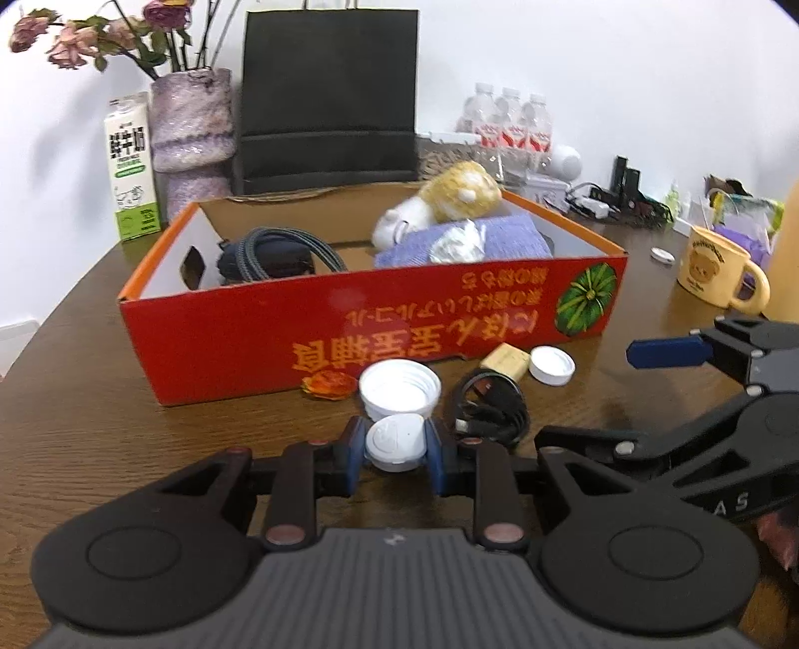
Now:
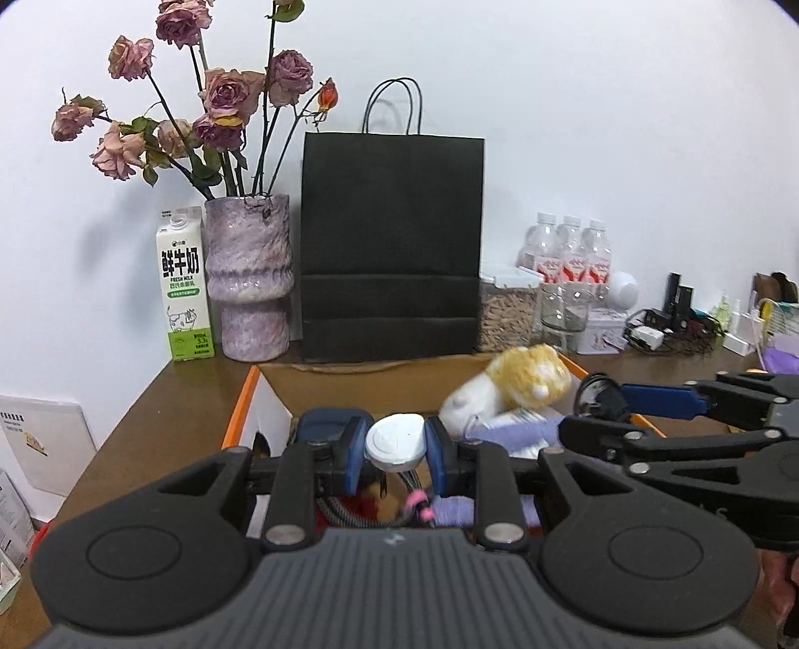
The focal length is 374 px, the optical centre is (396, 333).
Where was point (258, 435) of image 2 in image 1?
[192, 250]
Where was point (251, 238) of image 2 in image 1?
[195, 107]
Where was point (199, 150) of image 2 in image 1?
[146, 38]
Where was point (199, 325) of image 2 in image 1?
[145, 201]
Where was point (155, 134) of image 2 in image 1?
[106, 30]
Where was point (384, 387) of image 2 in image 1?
[319, 214]
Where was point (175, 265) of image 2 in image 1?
[122, 146]
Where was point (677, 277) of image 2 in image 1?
[624, 161]
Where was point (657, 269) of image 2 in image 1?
[604, 154]
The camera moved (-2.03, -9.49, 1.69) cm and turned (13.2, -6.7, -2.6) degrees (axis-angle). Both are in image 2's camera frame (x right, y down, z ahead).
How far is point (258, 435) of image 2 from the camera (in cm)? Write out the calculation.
Same point in image 1: (192, 250)
Lens distortion: too large to triangulate
Depth by eye: about 28.5 cm
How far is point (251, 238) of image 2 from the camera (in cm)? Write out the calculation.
Same point in image 1: (195, 107)
Lens distortion: too large to triangulate
Depth by eye: about 46.2 cm
